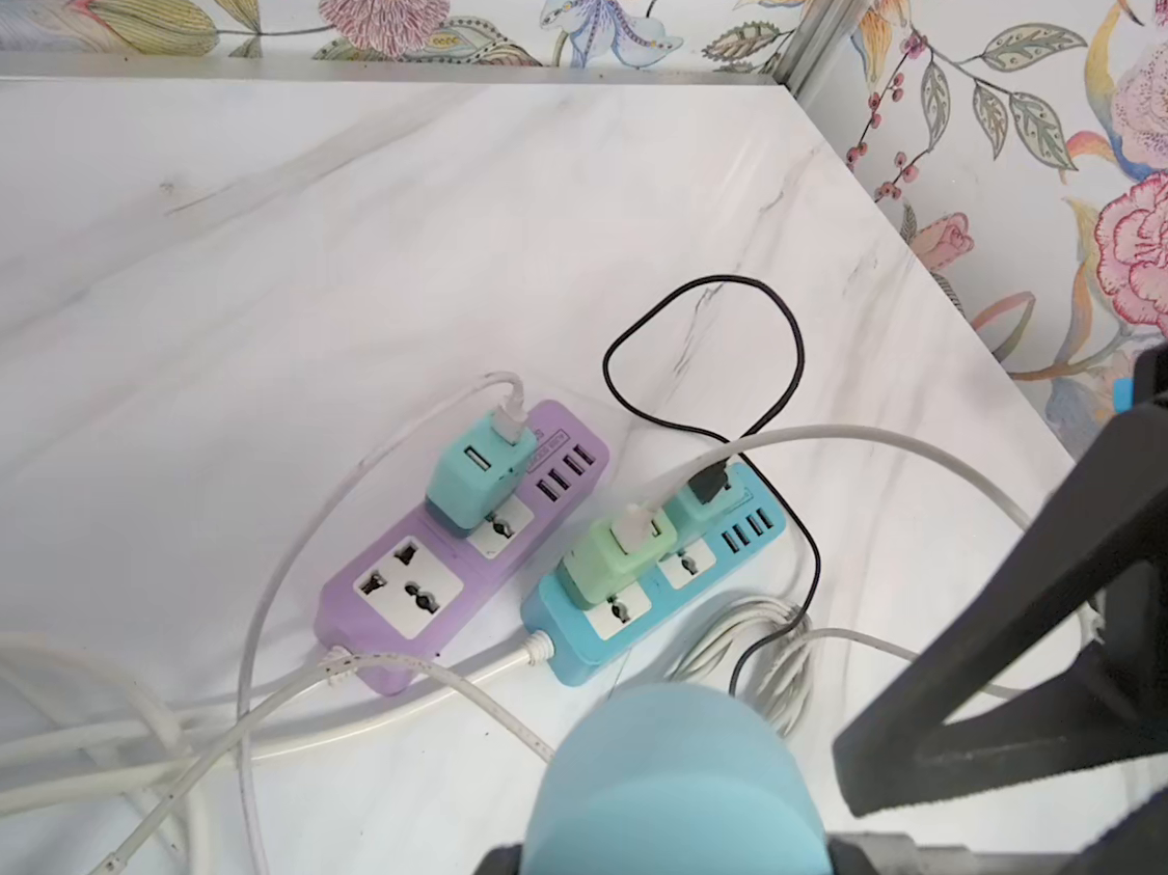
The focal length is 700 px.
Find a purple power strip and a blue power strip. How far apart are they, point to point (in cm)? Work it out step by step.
Purple power strip: at (422, 580), depth ≈ 30.4 cm
Blue power strip: at (588, 632), depth ≈ 32.8 cm
Gap in the image plane ≈ 7.4 cm
Depth gap = 32.8 − 30.4 = 2.4 cm
Total distance = √(gap in the image plane² + depth gap²) = √(7.4² + 2.4²) = 7.8 cm
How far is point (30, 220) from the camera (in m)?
0.335
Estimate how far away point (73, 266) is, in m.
0.333
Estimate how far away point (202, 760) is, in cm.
24.9
